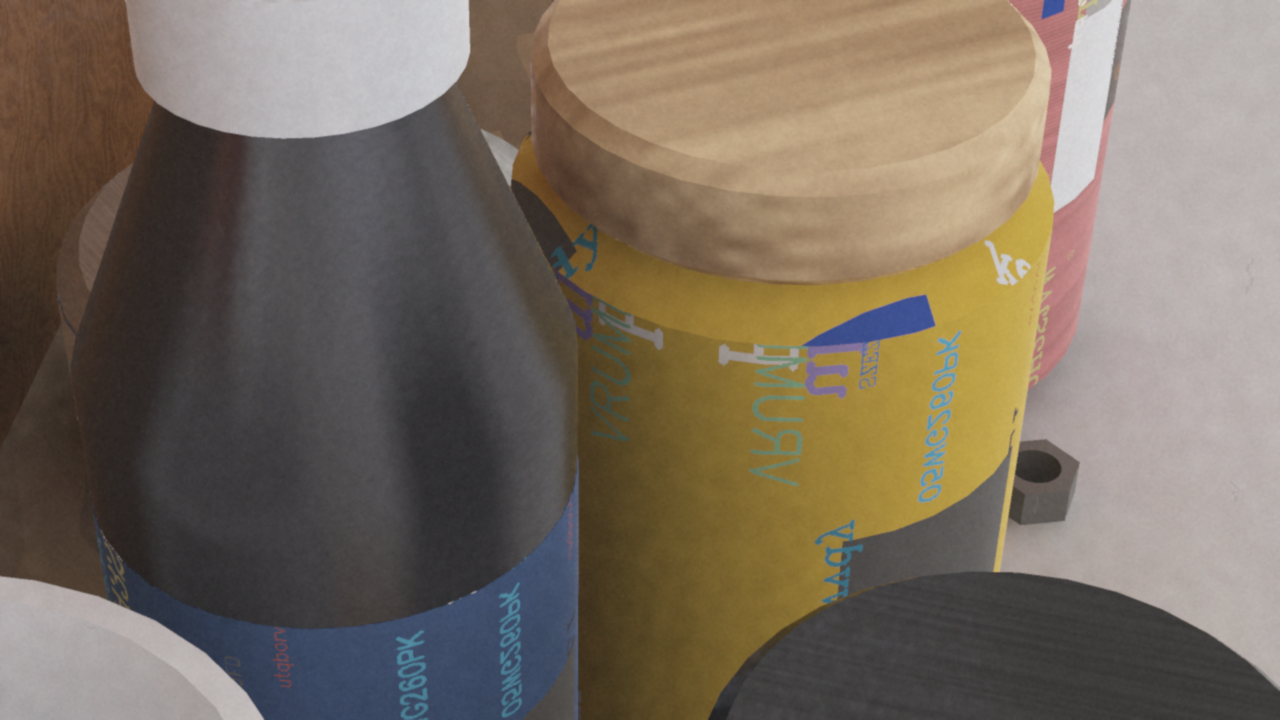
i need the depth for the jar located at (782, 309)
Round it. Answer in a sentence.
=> The depth of the jar located at (782, 309) is 10 in.
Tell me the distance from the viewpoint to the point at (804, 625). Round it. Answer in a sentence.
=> The depth of the point at (804, 625) is 8 in.
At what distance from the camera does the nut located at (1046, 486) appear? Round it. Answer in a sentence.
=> The camera sees the nut located at (1046, 486) at a depth of 14 in.
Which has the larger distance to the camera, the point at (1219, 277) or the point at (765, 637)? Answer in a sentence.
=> Out of the point at (1219, 277) and the point at (765, 637), the one further from the camera is the point at (1219, 277).
